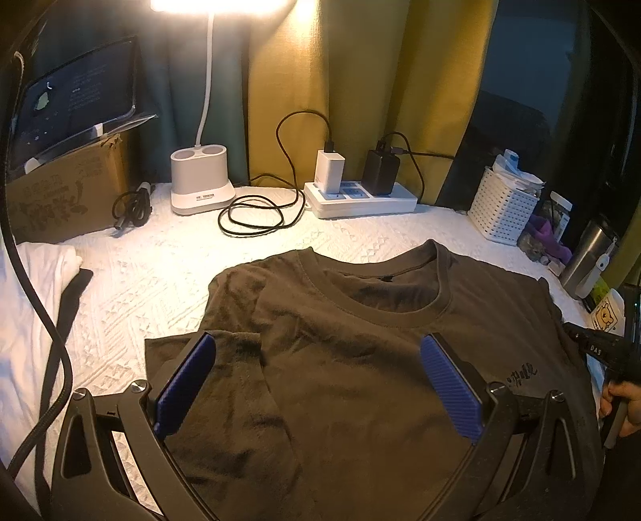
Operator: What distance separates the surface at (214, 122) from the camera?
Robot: 30.2 centimetres
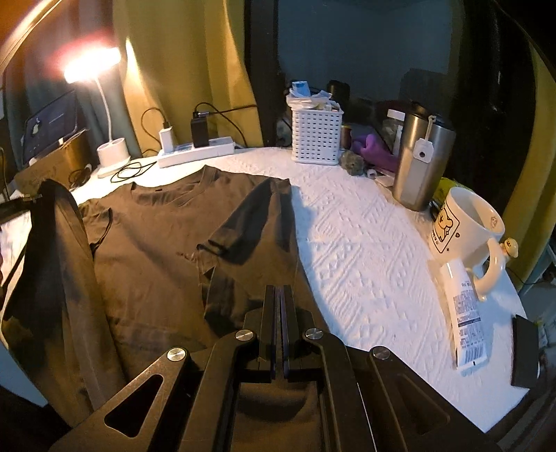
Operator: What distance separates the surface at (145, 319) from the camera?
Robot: 17.0 centimetres
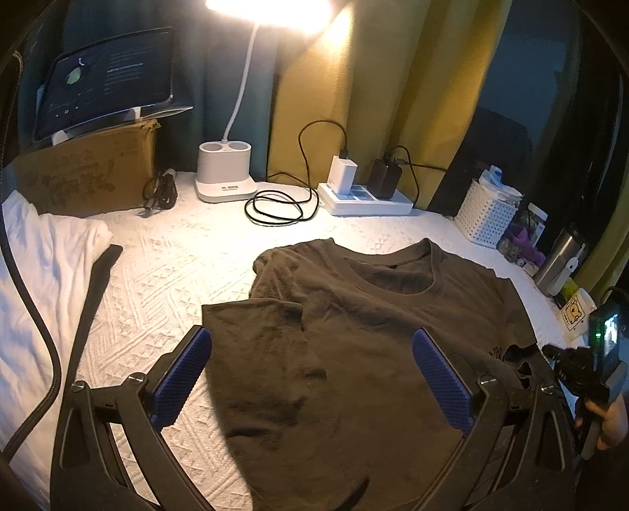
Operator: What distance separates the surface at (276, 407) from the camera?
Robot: 14.5 centimetres
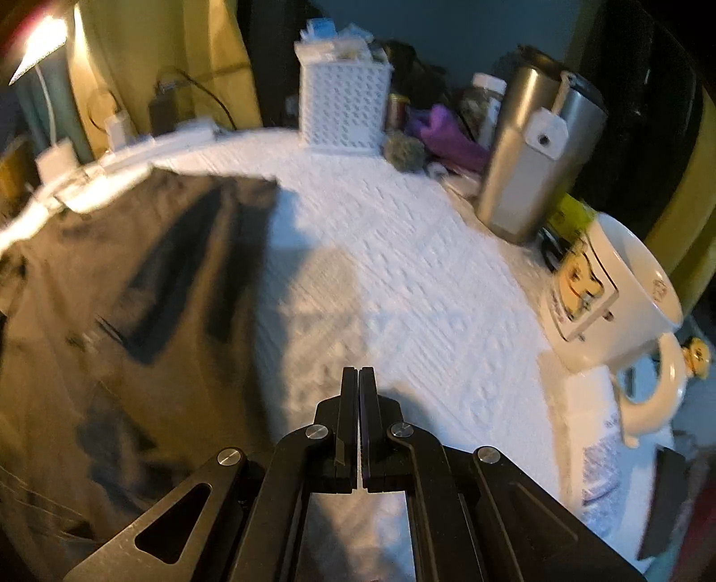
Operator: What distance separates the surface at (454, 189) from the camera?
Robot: 24.5 centimetres
